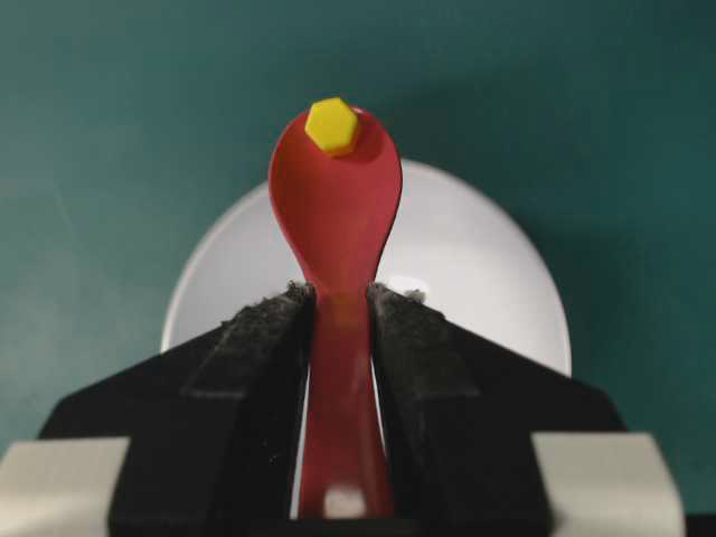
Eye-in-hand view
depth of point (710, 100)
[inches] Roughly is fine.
13 inches.
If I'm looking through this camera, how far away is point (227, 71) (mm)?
372 millimeters.
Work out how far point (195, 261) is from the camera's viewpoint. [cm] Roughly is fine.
28 centimeters.
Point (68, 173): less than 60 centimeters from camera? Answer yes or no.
Yes.
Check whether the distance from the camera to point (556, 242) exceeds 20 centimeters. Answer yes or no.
Yes.
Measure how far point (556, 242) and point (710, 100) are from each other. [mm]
93 millimeters.
